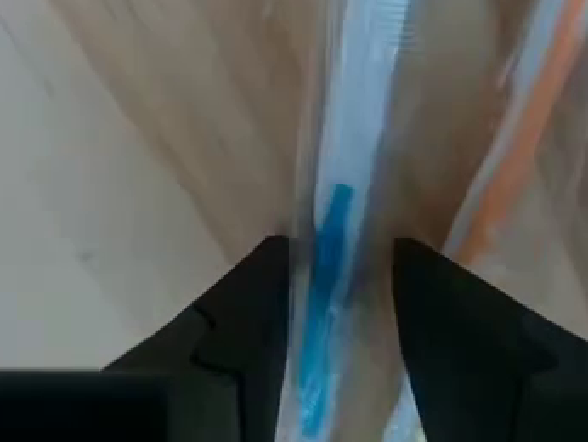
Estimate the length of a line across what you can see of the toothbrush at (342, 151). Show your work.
Actual size ≈ 1.0 cm
Edge pixels: (320, 147), (375, 157)
Apparent size = √((375 - 320)² + (157 - 147)²) = 56 px
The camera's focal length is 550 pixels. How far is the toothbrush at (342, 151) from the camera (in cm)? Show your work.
Distance = focal length · actual size / apparent size = 550 · 1.0 / 56 = 9.8 cm
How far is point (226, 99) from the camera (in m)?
0.10
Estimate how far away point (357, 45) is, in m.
0.10
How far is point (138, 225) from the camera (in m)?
0.11
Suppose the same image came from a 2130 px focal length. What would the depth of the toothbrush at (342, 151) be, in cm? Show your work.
Distance = focal length · actual size / apparent size = 2130 · 1.0 / 56 = 38.0 cm
